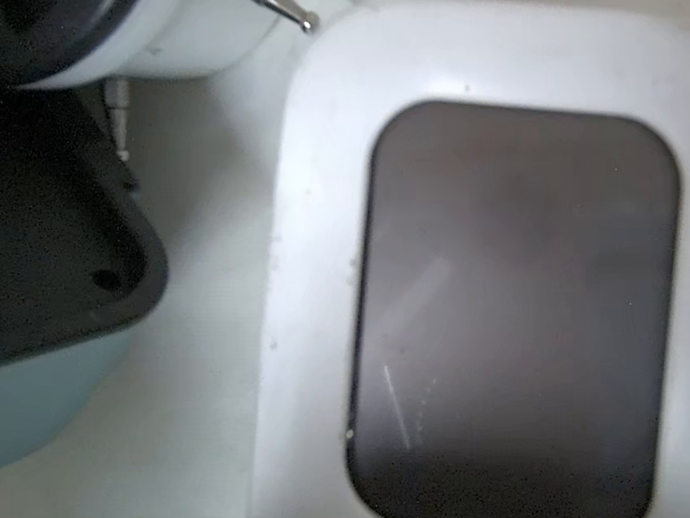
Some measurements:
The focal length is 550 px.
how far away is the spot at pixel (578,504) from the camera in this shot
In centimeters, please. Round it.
7cm.
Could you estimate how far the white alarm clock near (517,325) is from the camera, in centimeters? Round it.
7cm.
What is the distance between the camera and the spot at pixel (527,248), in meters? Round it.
0.07m.
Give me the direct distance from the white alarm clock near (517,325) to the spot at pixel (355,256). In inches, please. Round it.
1in.
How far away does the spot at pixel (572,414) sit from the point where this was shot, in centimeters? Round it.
7cm.
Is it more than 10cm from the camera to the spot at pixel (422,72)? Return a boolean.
False
